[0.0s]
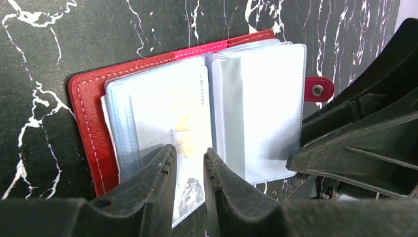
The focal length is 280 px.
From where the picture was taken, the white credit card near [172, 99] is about 14.6 centimetres away.
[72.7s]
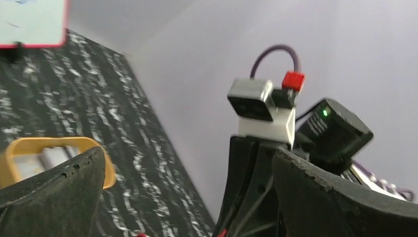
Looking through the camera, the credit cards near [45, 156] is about 42.0 centimetres away.
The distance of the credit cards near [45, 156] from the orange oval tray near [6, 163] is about 8.3 centimetres.
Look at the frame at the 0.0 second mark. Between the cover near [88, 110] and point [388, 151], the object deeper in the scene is point [388, 151].
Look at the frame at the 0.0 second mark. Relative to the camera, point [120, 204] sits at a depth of 7.3 centimetres.
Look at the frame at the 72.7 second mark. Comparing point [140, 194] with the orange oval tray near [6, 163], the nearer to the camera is the orange oval tray near [6, 163].
